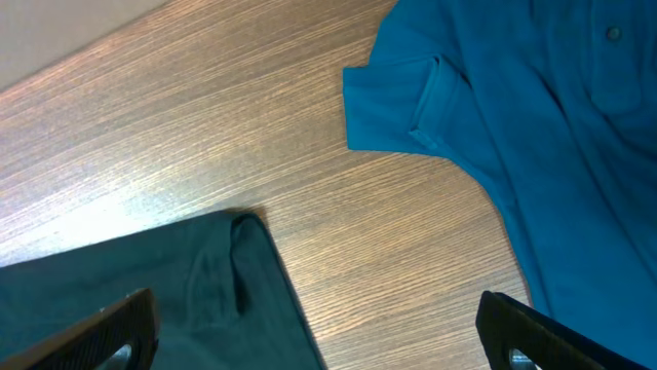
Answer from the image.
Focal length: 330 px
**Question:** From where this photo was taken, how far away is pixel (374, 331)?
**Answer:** The depth is 30.9 centimeters.

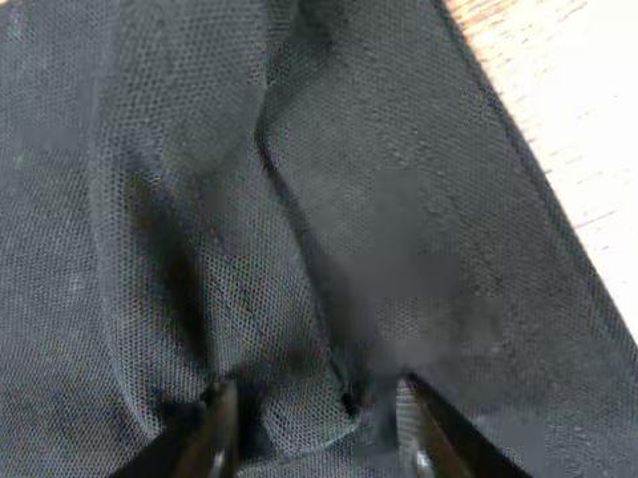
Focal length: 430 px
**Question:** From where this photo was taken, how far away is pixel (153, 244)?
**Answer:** The depth is 8.1 centimeters.

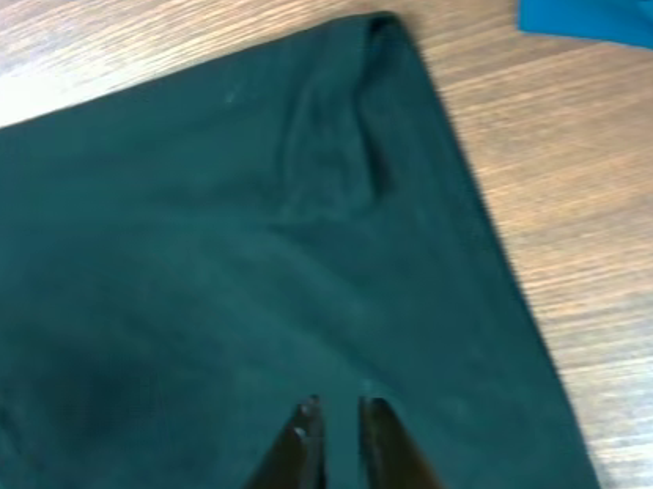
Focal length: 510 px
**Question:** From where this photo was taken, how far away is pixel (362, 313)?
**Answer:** The depth is 30.9 centimeters.

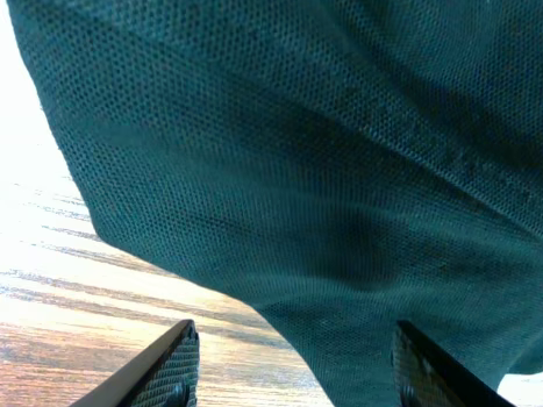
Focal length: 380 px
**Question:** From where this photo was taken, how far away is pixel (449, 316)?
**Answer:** The depth is 10.4 centimeters.

